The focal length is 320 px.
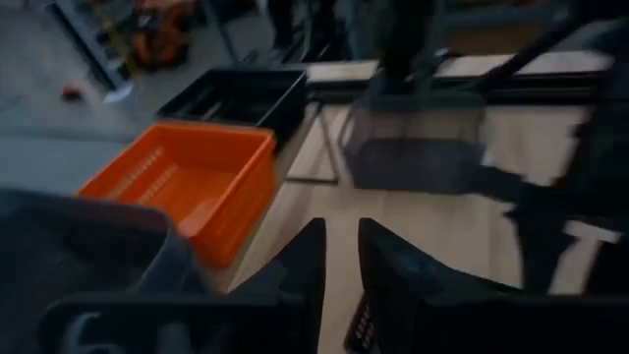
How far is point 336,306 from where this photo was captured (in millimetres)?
374

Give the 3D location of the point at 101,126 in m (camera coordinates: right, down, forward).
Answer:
(-2.057, -0.516, 3.015)

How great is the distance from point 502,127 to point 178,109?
1.664 feet

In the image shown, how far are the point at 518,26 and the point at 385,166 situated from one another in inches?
86.57

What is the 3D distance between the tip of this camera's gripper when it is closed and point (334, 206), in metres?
0.374

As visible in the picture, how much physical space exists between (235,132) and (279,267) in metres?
0.249

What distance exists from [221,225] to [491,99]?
0.559 meters

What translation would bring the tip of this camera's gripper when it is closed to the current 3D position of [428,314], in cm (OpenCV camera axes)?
(1.0, 0.5, -5.2)

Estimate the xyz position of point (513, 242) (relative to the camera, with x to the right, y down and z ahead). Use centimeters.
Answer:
(24.1, 7.6, 38.6)

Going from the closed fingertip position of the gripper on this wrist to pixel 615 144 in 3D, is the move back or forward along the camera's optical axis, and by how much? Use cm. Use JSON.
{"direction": "forward", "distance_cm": 8.7}

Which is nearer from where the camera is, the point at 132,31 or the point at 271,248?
the point at 271,248

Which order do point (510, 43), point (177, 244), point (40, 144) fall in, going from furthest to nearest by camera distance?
point (40, 144) → point (510, 43) → point (177, 244)

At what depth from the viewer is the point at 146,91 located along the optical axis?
3362 millimetres

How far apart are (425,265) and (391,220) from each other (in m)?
0.383

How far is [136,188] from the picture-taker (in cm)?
32.7

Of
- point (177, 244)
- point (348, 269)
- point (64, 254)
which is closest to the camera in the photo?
point (177, 244)

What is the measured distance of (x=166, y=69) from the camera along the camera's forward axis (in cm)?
370.0

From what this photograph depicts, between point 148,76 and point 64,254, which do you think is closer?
point 64,254

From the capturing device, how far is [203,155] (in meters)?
0.344

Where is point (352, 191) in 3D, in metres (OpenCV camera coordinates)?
(0.055, 0.017, 0.499)

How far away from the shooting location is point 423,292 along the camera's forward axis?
6.0cm

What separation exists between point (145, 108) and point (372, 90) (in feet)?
10.056

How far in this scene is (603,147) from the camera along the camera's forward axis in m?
0.200

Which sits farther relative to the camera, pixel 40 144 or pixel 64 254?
pixel 40 144

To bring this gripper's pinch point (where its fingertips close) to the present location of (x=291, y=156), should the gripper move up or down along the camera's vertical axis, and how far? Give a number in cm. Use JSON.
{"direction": "up", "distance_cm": 4.5}

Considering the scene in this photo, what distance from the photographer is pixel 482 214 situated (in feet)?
1.383

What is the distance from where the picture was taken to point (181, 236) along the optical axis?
176 millimetres
